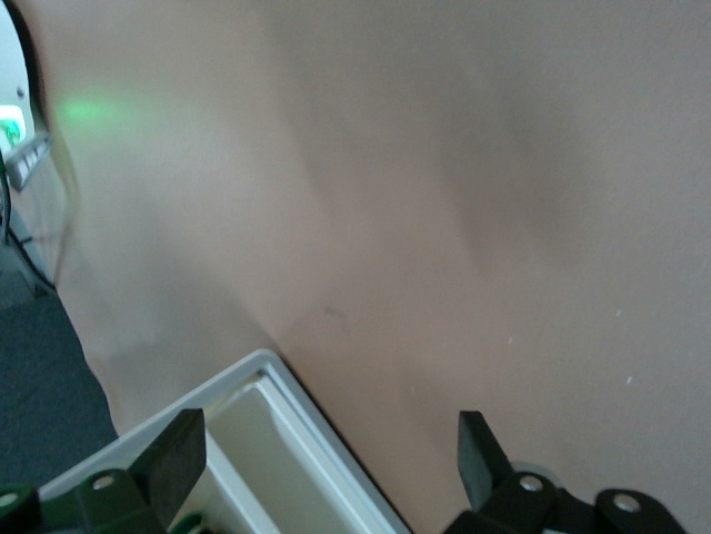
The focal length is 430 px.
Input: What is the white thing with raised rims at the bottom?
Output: It looks like an open plastic bin or tray with a divider inside.
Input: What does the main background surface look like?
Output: It is a plain, smooth, pinkish-beige surface with soft shadows and a few small white specks.
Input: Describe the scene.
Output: A plain, pale pinkish-beige surface fills most of the view, with soft shadows and a faint green glow on it. A white, open plastic container sits at the bottom, near two black gripper fingers. At the left edge are a white device with a green light, some dark cable and a patch of dark grey fabric-like material.
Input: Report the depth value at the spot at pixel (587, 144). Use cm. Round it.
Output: ~19 centimetres.
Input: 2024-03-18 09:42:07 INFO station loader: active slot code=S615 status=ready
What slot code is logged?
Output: The logged slot code is S615.
